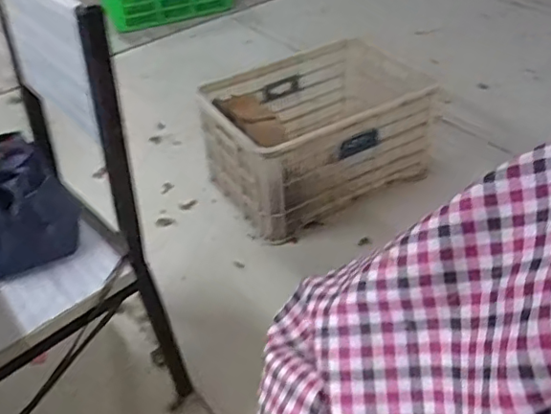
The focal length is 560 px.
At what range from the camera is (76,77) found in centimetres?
76.4

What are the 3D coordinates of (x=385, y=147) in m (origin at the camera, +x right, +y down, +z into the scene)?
(0.293, -0.159, 1.497)

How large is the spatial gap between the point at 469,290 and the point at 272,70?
147.9 cm

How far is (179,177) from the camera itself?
5.609 ft

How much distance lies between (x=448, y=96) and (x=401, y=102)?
43.0 centimetres

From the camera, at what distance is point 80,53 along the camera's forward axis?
0.719 metres

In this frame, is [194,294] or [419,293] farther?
[194,294]

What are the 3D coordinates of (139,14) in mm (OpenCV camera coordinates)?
(-573, -806, 2358)

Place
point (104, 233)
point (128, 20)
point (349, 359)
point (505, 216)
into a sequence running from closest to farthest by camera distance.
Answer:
1. point (505, 216)
2. point (349, 359)
3. point (104, 233)
4. point (128, 20)

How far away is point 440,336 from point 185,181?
152.9 centimetres

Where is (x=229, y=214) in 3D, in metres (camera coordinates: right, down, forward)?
(-0.129, 0.020, 1.564)

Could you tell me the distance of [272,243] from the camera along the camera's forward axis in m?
1.487

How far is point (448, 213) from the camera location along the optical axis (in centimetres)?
22.4

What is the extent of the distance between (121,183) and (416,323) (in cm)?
65.5

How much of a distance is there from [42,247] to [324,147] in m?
0.737

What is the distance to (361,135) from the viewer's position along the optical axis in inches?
56.31

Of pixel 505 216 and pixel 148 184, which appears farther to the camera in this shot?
pixel 148 184

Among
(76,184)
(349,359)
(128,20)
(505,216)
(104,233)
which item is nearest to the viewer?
(505,216)

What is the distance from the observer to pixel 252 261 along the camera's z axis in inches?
57.11

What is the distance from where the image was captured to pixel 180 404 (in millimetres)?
1158

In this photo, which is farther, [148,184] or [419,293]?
[148,184]

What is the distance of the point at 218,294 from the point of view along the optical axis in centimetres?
138.0

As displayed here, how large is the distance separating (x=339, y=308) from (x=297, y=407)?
0.053 meters
